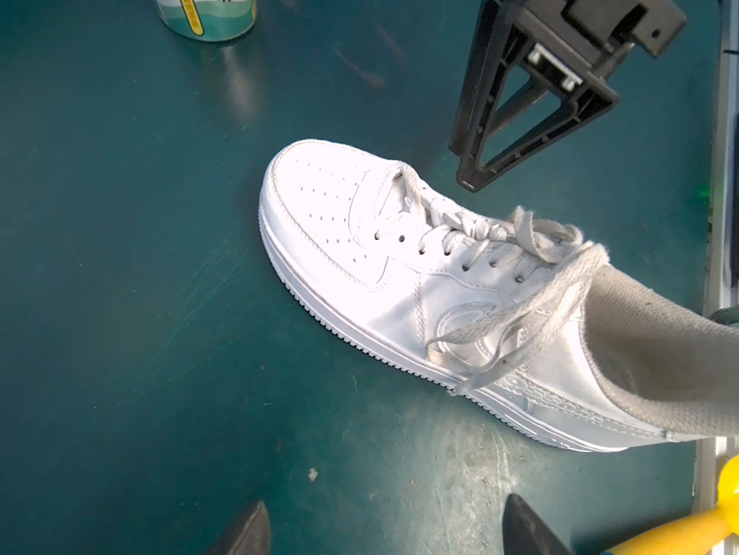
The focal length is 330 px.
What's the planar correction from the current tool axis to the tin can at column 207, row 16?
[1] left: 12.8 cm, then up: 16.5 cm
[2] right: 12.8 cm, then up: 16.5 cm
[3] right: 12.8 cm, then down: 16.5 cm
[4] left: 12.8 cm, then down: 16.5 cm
[1] left: 12.8 cm, then up: 16.5 cm
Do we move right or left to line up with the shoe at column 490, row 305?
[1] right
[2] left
[1] right
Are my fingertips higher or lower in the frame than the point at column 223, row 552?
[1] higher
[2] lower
[1] higher
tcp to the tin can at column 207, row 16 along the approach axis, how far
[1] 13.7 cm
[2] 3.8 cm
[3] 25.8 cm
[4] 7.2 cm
[3] 25.8 cm
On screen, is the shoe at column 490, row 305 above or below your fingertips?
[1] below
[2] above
[2] above
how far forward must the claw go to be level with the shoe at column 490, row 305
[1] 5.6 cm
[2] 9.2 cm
[2] 9.2 cm
